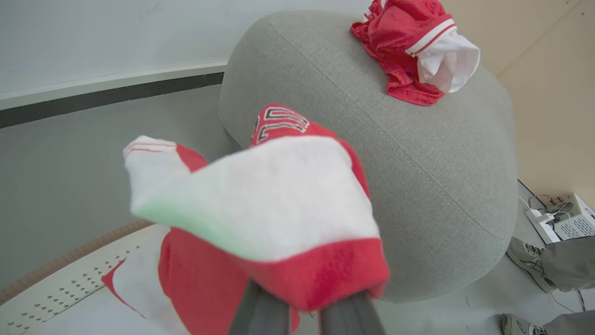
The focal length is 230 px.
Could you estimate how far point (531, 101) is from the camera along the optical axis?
1104mm

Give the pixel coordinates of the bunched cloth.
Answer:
[260,199]

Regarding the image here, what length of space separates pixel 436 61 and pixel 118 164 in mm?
586

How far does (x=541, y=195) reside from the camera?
48.99 inches

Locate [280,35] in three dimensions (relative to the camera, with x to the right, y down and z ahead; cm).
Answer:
(-2.7, -20.7, 36.1)

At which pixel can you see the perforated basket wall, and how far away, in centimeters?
(59,279), 23.0 centimeters

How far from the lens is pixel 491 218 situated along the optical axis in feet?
0.969

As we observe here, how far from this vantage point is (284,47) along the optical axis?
1.163 ft

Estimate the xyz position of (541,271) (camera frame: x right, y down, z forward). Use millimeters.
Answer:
(898, 381, 764)

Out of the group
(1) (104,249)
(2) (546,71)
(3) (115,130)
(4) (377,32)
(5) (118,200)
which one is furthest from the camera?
(2) (546,71)

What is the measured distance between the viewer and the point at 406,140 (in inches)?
12.27

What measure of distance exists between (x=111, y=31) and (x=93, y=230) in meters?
0.371

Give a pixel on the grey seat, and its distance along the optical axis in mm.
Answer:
(418, 153), 307 mm

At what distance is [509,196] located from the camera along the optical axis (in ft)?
1.072

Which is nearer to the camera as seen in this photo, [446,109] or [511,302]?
[446,109]

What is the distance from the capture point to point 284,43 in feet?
1.167

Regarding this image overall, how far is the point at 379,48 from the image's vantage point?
1.090ft

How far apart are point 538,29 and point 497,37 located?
15.4 centimetres

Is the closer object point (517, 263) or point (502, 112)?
point (502, 112)

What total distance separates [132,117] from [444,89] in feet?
2.074
